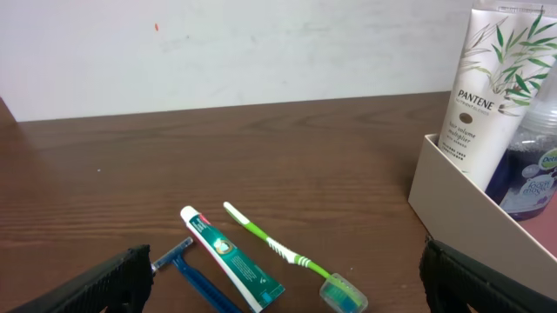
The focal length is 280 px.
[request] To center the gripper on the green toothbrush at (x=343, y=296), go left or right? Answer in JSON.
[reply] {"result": "right"}
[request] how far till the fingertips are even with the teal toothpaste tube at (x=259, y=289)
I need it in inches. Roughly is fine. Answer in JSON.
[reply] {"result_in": 4}
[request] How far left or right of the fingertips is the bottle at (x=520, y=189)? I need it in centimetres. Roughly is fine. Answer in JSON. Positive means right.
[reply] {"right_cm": 23}
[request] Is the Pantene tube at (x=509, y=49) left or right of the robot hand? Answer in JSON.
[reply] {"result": "right"}
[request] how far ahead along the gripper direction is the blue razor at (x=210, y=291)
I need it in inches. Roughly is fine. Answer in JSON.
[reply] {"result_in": 4}
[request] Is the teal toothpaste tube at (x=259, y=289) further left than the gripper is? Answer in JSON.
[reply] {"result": true}
